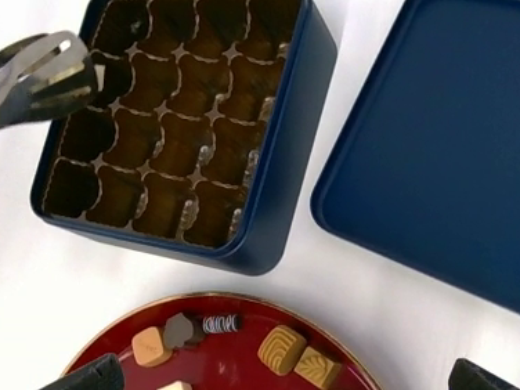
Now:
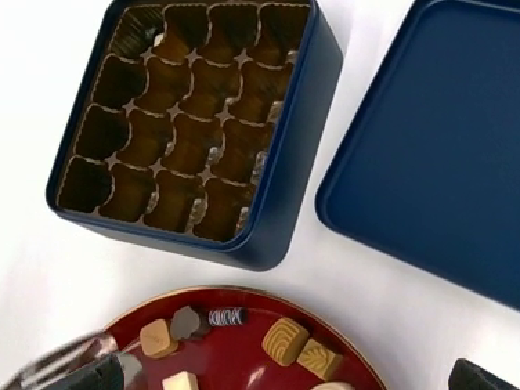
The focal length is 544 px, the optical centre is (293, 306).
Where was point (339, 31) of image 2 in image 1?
[333, 22]
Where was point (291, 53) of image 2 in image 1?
[282, 46]
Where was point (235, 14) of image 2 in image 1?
[223, 6]
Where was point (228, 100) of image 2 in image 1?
[218, 96]
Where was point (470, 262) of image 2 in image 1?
[473, 264]
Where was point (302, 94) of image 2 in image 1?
[295, 89]
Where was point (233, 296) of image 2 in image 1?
[227, 303]
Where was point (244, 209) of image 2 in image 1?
[237, 211]
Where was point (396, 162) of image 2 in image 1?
[394, 160]
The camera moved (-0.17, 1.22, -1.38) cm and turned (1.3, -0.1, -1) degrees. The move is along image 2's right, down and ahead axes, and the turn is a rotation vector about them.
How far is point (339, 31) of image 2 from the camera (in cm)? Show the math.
In image 1: (333, 22)
Lens distortion: small
Without the rotation = (333, 22) rotated by (-1.3, 0.1, 1) degrees = (338, 38)
Shift in y = 38 - 31 = 7 px, too small to triangulate
Depth by eye: about 40.5 cm
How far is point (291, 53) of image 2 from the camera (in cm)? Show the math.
In image 1: (282, 46)
Lens distortion: small
Without the rotation = (282, 46) rotated by (-1.3, 0.1, 1) degrees = (287, 61)
Shift in y = 61 - 53 = 8 px, too small to triangulate
Depth by eye: about 38.6 cm
